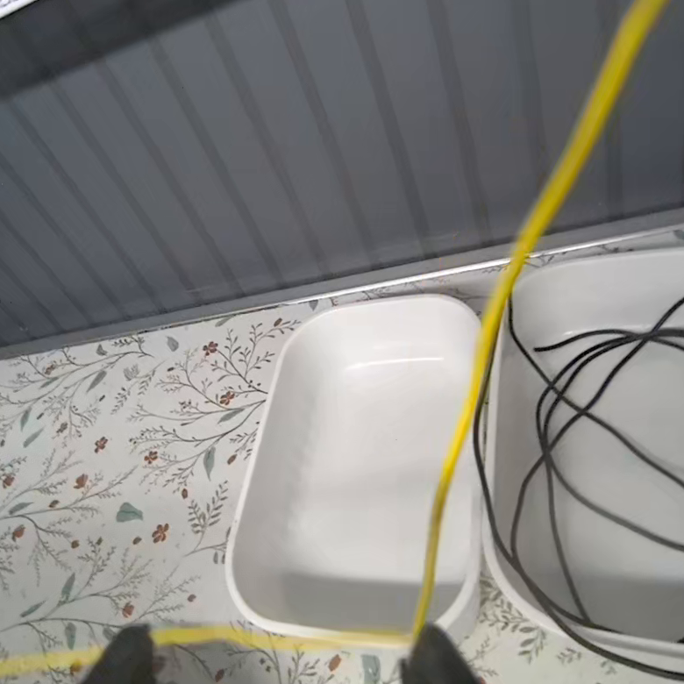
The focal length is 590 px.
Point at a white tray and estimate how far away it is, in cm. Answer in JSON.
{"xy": [374, 366], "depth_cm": 51.3}
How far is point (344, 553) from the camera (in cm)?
42.5
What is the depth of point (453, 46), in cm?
45.9
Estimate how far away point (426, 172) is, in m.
0.543
